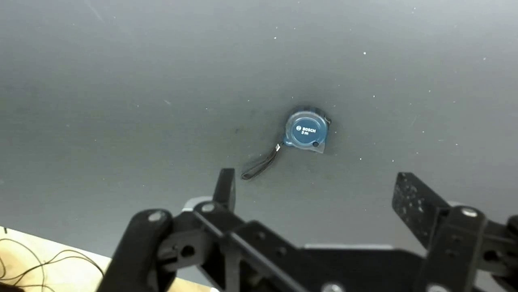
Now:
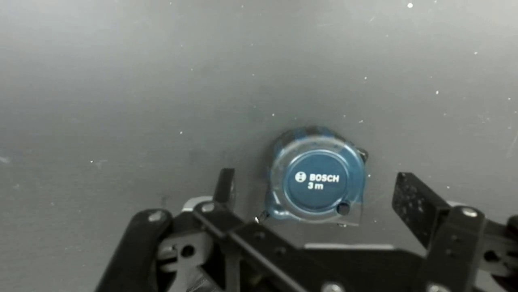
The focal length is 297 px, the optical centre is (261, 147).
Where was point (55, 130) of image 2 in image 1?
[191, 93]
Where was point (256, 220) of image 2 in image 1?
[278, 145]
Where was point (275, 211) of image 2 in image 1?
[286, 142]
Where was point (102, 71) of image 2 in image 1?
[216, 68]
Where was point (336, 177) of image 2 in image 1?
[314, 130]
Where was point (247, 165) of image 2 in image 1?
[277, 119]
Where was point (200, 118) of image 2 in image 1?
[257, 95]
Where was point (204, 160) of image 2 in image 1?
[257, 115]
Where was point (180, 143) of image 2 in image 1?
[247, 105]
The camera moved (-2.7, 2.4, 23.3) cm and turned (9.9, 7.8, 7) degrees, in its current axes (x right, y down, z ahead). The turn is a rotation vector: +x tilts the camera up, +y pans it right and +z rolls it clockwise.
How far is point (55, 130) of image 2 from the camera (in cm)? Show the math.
Same point in image 1: (191, 93)
Lens distortion: small
With the camera's turn undone = (191, 93) rotated by (-9.9, -7.8, -7) degrees = (145, 155)
Disparity in x = 145 - 55 = 90 px
Pixels from centre = 145 - 261 = -116 px
Depth = (focal length × move right - pixels from centre × move ahead) / disparity = (297 × (-2.7) - (-116) × 23.3) / 90 = (-801.9 - (-2702.8)) / 90 = 1900.9 / 90 = 21.1 cm
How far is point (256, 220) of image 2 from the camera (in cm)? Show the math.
Same point in image 1: (278, 145)
Lens distortion: small
With the camera's turn undone = (278, 145) rotated by (-9.9, -7.8, -7) degrees = (240, 197)
Disparity in y = 197 - 220 = -23 px
Pixels from centre = 197 - 147 = 50 px
Depth = (focal length × move down - pixels from centre × move ahead) / disparity = (297 × 2.4 - 50 × 23.3) / (-23) = (712.8 - 1165) / (-23) = -452.2 / (-23) = 19.7 cm
